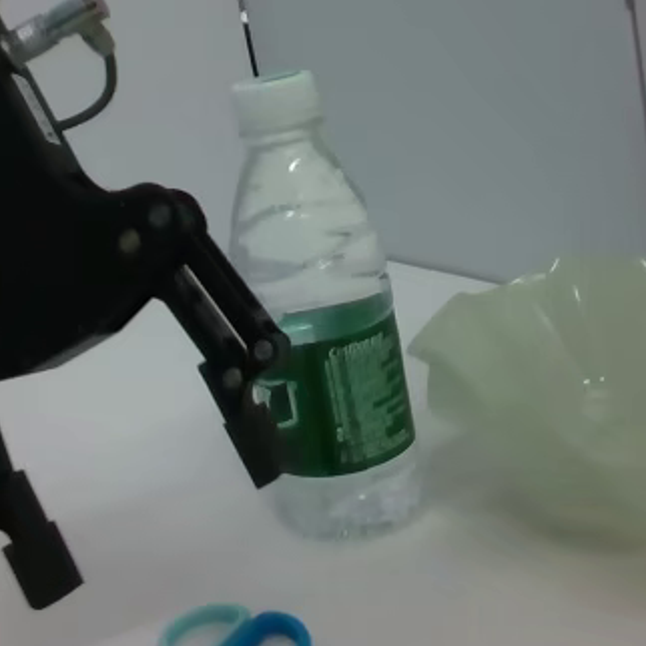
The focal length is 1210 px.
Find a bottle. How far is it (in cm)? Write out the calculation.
Position in the image: (305, 243)
Endpoints: (277, 75), (355, 536)
Size in the image = sqrt((355 - 277)^2 + (536 - 75)^2) = 468 px
Actual size: about 17.6 cm
Depth = focal length * actual size / size in the image = 1210 * 17.6 / 468 = 45.5 cm
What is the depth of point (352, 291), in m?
0.45
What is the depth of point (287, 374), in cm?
44.8
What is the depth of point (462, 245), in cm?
76.8
